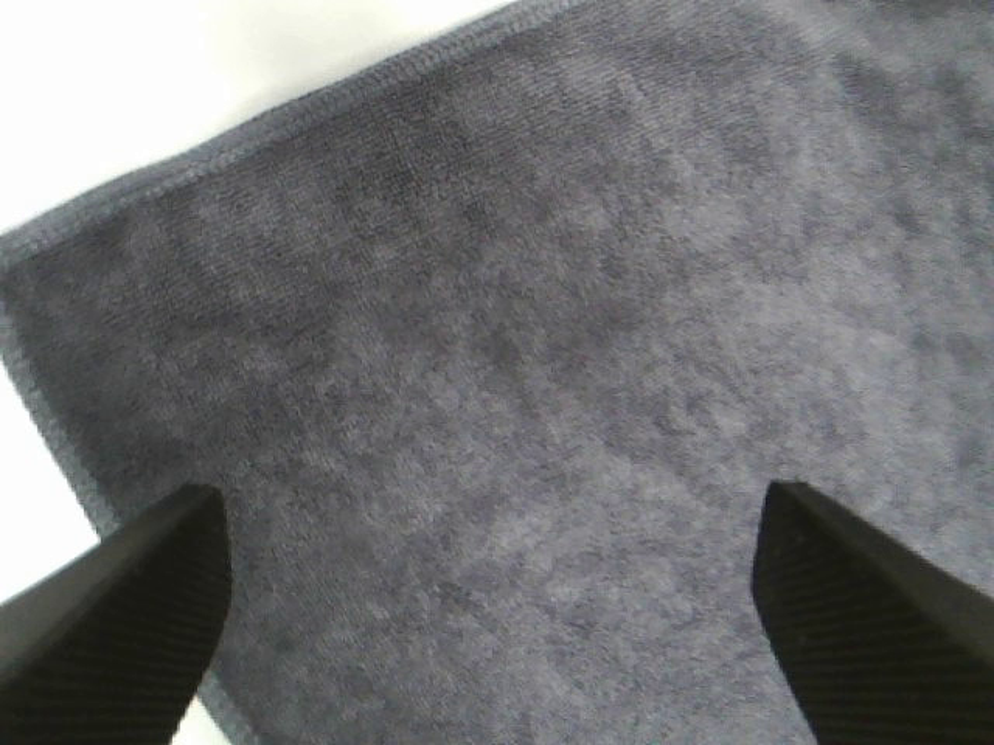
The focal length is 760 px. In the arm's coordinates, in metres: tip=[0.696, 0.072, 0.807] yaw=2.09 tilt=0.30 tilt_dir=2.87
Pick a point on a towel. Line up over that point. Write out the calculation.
Towel: pixel (513, 343)
Where the gripper would land: (423, 415)
Offset right in the image ≈ 0.024 m
Offset up in the image ≈ 0.018 m
Image right, in the arm's axes = (cos(yaw), sin(yaw)) = (cos(2.09), sin(2.09)) = (-0.496, 0.868)
Image up, in the arm's axes = (-sin(yaw), cos(yaw)) = (-0.868, -0.496)
Move = offset right × image right + offset up × image up = 0.024 × (-0.496, 0.868) + 0.018 × (-0.868, -0.496) = (-0.028, 0.012) m
New position = tip + move = (0.696, 0.072) + (-0.028, 0.012) = (0.668, 0.084) m
Length of the move = √((-0.028)² + 0.012²) = 0.030 m
Lined up already (within 0.02 m)? 0.030 ≥ 0.02, so no
